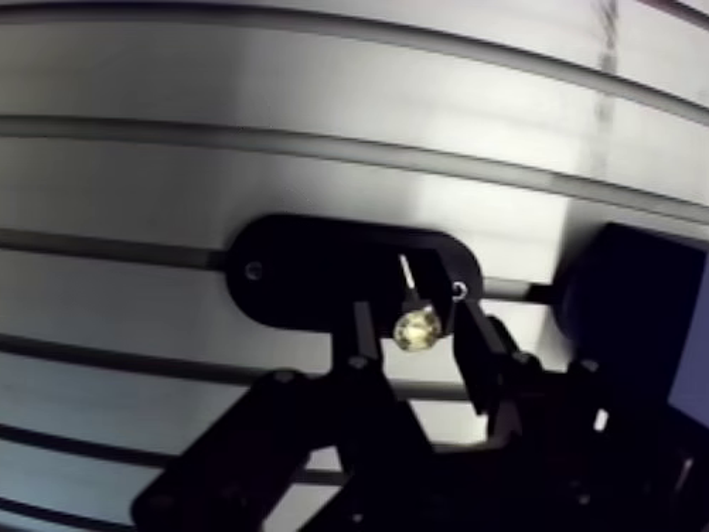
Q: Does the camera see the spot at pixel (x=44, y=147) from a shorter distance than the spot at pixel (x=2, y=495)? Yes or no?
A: Yes
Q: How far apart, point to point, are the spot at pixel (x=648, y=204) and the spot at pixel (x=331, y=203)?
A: 15.6 cm
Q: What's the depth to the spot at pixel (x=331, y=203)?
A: 21.6 cm
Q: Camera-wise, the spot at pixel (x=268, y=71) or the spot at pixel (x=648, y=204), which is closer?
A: The spot at pixel (x=268, y=71)
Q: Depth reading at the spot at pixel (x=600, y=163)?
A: 22.4 cm
